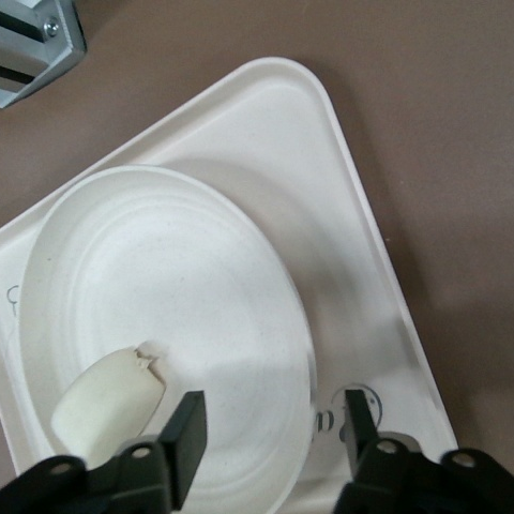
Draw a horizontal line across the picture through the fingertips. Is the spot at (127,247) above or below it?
Above
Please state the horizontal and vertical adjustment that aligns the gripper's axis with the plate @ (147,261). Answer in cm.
Left 7.6 cm, up 4.9 cm
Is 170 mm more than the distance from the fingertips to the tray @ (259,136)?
Yep
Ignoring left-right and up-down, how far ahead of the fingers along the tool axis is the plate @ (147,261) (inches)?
3.1 in
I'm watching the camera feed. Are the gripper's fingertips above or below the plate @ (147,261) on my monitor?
Below
